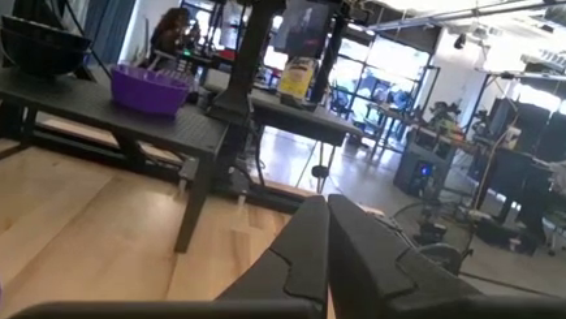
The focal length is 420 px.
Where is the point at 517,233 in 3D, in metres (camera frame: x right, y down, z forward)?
(2.028, 0.640, 3.672)

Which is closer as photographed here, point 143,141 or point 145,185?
point 143,141

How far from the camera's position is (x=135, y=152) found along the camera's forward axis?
0.760 meters

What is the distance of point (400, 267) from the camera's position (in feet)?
0.226

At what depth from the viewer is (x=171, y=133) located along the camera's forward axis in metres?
0.527

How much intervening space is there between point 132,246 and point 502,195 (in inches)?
155.05

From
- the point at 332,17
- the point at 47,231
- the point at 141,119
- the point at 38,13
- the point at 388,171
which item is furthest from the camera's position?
the point at 388,171

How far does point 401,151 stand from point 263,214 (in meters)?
3.734

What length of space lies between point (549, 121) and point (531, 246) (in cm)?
119.7

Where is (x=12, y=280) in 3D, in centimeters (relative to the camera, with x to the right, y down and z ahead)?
(-24.8, 11.1, 39.4)

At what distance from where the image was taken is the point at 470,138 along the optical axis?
4032 millimetres

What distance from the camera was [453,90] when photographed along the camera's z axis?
14.062 ft

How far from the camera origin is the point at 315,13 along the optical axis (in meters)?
1.120

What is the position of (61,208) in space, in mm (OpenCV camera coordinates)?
(-284, 63, 548)

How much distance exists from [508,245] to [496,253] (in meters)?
0.336

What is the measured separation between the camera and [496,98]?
420.9 cm

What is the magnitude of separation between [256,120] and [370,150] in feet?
11.063

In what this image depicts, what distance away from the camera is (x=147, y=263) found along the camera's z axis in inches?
19.32

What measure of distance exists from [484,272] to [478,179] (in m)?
1.192

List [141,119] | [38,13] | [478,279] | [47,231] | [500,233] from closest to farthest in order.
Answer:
[47,231]
[141,119]
[38,13]
[478,279]
[500,233]

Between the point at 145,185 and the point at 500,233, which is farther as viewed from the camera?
the point at 500,233

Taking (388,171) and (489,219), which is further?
(388,171)

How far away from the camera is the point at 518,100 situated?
4032 millimetres
